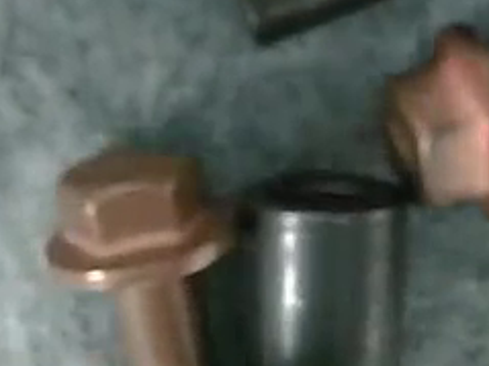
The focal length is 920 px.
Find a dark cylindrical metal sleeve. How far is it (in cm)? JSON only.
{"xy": [326, 242], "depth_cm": 9.1}
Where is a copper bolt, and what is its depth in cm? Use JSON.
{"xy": [467, 119], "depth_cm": 8.7}
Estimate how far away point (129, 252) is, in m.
0.090
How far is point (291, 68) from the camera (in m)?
0.093
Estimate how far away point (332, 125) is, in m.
0.095
